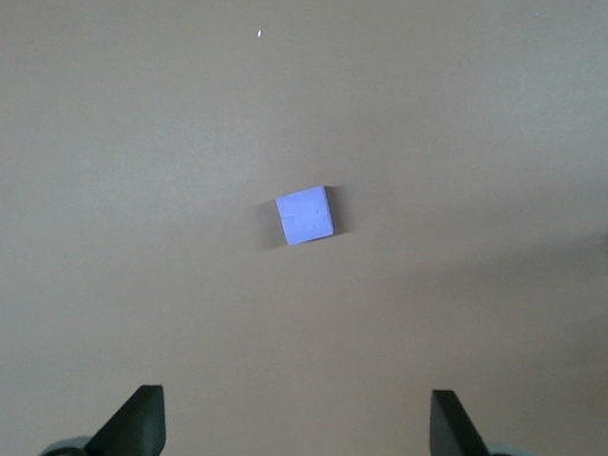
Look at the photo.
**Question:** Along the approach direction, how far is the blue cube @ (303, 208) past the fingertips?
**Answer:** Approximately 40.1 centimeters.

**Question:** As viewed from the wrist camera, by how much is the blue cube @ (303, 208) above or below the gripper's line?
**Answer:** Approximately 6.9 centimeters up.

